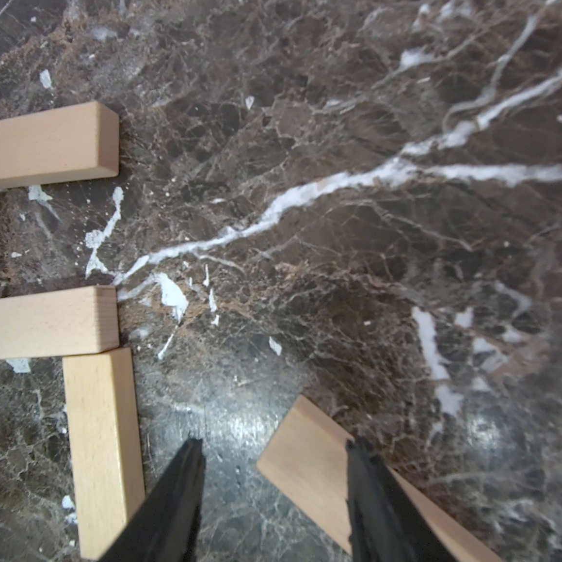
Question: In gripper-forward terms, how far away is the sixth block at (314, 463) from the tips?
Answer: I'd say 17 millimeters.

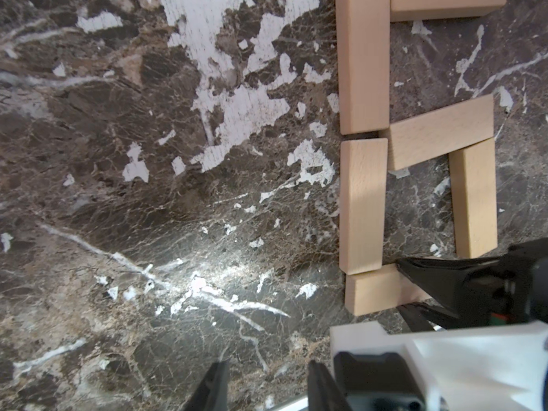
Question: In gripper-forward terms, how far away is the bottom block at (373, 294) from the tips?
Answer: I'd say 100 millimeters.

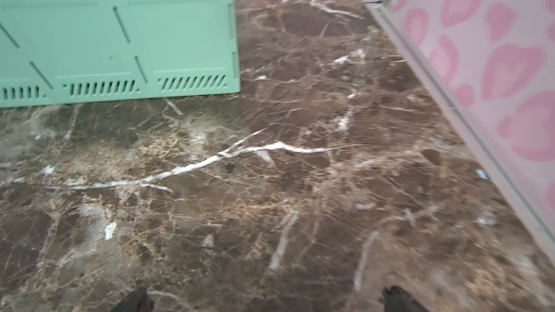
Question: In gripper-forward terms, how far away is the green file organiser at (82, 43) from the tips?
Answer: I'd say 139 millimeters.

